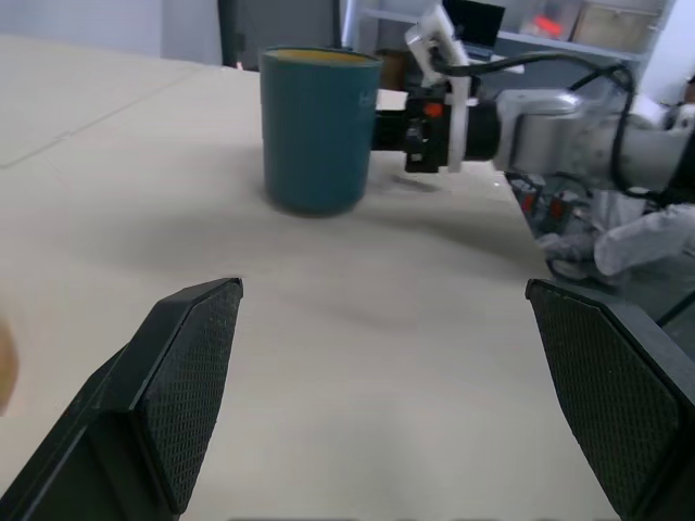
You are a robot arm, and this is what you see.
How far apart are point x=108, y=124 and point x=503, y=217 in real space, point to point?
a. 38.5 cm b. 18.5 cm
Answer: a
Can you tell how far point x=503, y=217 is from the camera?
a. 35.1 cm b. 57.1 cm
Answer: a
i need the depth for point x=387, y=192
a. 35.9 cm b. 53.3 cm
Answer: a
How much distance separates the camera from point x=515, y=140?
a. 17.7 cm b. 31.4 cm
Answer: b
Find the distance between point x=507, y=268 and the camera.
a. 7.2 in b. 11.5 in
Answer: b
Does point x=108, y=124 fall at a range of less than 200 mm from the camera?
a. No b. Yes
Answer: a
